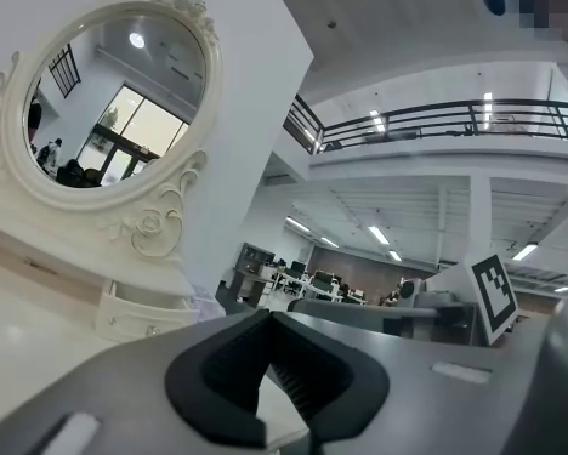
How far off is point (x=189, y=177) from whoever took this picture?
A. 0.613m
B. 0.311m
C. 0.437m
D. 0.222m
C.
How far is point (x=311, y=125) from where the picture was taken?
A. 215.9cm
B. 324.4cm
B.
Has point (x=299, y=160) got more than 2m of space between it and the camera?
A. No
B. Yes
B.
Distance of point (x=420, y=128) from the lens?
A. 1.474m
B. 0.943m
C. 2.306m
C.
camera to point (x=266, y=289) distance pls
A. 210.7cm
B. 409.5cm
B.
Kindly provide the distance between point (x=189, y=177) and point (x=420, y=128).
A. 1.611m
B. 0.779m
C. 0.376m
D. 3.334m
D.
